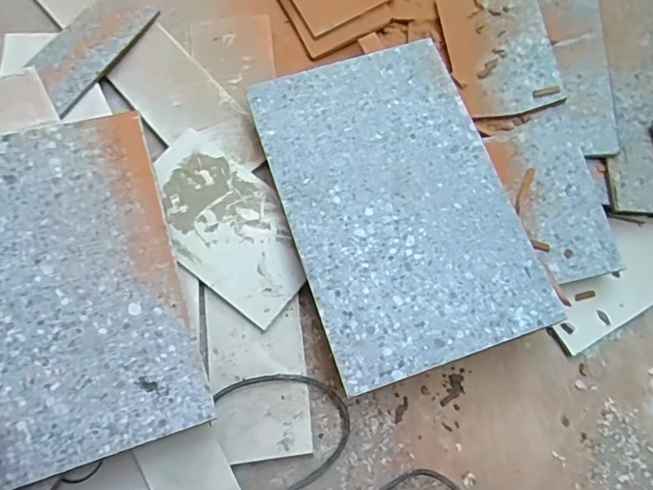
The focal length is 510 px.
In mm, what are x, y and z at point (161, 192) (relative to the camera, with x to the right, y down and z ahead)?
(-202, -64, 635)

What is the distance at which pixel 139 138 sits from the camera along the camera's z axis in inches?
25.20

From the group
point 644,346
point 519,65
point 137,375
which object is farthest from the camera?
point 519,65

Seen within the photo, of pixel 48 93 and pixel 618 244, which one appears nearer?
pixel 618 244

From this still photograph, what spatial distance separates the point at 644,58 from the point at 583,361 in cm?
40.6

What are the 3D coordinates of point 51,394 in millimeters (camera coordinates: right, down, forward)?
(-270, 147, 511)

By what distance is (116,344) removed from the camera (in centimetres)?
53.8

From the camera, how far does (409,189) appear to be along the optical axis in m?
0.593

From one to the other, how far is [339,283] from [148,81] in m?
0.390

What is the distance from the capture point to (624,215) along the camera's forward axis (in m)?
0.606

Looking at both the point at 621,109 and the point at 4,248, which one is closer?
the point at 4,248

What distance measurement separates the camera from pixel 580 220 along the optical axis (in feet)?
1.922

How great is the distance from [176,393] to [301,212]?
23.4cm

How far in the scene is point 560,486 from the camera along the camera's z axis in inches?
21.33

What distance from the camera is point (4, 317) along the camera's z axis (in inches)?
21.13

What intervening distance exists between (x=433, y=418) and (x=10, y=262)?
0.494 meters

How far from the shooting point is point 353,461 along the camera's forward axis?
0.565 m

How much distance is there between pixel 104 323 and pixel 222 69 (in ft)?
1.229

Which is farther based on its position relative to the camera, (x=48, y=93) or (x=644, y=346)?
(x=48, y=93)

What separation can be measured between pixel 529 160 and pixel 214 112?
40.6cm

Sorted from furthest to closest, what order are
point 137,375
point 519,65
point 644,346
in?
1. point 519,65
2. point 644,346
3. point 137,375

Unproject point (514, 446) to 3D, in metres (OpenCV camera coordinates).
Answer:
(0.211, 0.225, 0.556)

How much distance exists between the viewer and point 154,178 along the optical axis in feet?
2.058
